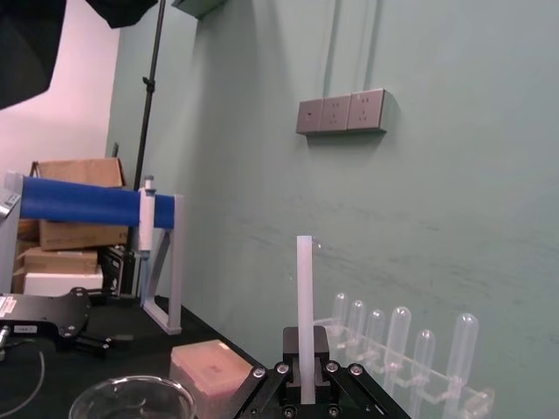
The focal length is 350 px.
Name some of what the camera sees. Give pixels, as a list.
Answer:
- rod (305, 289)

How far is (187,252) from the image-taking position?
1421mm

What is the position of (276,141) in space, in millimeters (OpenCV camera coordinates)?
(-20, -226, 1061)

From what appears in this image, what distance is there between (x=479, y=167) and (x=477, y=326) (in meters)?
0.47

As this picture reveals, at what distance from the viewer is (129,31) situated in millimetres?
2244

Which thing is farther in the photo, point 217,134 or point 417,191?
point 217,134

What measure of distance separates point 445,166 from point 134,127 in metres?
1.88

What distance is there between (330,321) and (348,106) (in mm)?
609

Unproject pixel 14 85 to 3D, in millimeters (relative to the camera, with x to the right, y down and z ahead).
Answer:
(-822, -396, 1043)

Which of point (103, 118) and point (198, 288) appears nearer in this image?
point (198, 288)

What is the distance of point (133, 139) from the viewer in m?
2.05

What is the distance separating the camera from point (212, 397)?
435 millimetres

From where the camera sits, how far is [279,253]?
3.313 ft

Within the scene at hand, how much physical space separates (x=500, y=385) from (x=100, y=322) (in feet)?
2.43

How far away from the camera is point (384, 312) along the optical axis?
0.74 metres

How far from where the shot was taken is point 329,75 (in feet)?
3.02

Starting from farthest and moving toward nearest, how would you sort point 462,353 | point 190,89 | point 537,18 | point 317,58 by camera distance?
1. point 190,89
2. point 317,58
3. point 537,18
4. point 462,353

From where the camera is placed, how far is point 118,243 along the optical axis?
6.136 ft
